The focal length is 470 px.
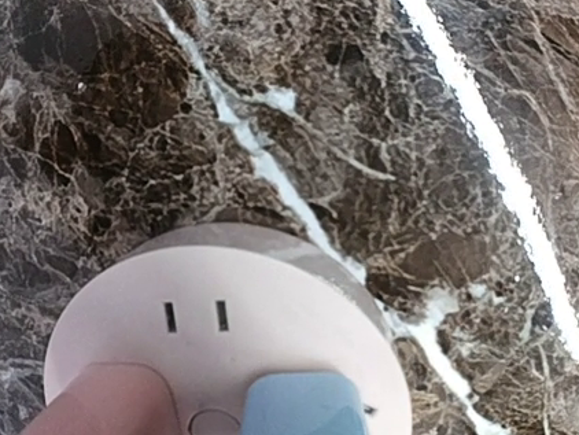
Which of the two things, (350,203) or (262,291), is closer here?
(262,291)

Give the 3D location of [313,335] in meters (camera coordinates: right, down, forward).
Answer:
(0.005, 0.026, 0.103)

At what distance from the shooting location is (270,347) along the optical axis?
4.08 inches

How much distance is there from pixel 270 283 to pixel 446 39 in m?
0.082

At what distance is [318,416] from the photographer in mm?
86

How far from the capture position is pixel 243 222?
5.19 inches

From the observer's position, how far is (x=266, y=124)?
0.127 metres

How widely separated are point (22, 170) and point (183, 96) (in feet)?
0.193

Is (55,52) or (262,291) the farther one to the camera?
(55,52)

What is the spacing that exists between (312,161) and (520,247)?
0.067 metres

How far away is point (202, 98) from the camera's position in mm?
127

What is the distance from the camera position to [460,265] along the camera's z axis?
0.425 feet

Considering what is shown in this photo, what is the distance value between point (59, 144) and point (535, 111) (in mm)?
142

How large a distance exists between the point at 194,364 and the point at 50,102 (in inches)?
3.55

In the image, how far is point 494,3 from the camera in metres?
0.117

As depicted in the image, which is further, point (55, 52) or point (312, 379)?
point (55, 52)

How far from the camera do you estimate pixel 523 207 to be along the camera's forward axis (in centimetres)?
12.6

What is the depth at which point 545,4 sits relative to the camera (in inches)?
4.55

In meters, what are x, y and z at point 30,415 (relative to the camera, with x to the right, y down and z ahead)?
(-0.098, 0.074, 0.149)

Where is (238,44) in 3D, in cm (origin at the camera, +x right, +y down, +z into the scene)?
(-1.4, -4.8, 12.4)

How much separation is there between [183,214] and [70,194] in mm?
37
